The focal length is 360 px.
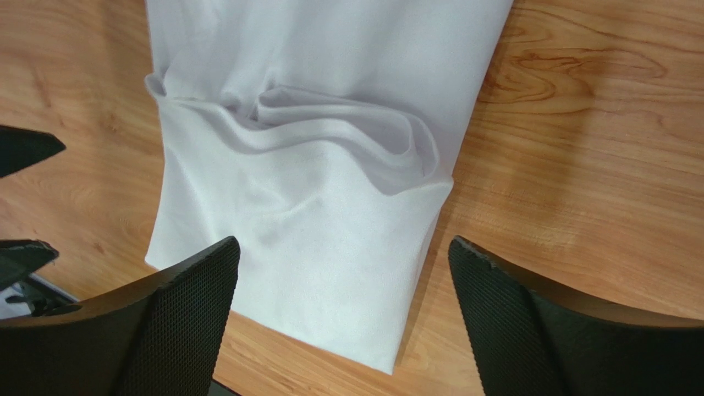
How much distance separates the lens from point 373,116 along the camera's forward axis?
0.609 feet

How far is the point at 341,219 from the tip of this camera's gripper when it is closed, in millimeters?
54

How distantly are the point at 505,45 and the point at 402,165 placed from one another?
0.233 feet

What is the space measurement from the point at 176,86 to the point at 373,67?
0.128 metres

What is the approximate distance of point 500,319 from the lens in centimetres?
9.8

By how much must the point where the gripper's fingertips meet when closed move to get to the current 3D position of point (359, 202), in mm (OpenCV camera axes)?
(7, -14, 43)

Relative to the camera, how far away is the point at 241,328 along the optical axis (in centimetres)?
33.4

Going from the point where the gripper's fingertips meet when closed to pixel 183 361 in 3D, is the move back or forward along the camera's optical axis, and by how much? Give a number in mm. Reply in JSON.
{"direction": "back", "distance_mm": 52}

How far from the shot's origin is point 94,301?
0.268ft

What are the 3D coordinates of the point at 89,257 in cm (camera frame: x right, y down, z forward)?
(-30.2, 7.1, 41.1)

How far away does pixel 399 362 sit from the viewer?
261mm

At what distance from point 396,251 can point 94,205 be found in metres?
0.333

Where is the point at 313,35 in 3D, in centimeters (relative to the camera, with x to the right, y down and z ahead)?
(-1.8, -8.5, 18.6)

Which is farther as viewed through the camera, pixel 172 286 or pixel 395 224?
pixel 395 224

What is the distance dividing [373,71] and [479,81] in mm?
53

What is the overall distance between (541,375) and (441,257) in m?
0.134

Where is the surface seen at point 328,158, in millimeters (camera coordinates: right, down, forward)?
(-10, -21, 188)

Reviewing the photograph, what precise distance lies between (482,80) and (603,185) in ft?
0.241

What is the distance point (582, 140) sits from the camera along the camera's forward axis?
0.158m

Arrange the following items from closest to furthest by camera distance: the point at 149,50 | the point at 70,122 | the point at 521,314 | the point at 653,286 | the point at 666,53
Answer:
the point at 521,314 < the point at 666,53 < the point at 653,286 < the point at 149,50 < the point at 70,122

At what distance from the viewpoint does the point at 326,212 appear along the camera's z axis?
0.673 ft

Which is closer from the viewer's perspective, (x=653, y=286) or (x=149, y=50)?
(x=653, y=286)

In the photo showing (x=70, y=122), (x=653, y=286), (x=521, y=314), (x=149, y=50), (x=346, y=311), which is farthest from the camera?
(x=70, y=122)

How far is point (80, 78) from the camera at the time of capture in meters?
0.291

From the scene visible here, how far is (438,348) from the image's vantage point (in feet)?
0.786

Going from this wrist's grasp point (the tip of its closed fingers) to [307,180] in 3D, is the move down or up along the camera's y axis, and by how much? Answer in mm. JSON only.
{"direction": "up", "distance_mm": 27}
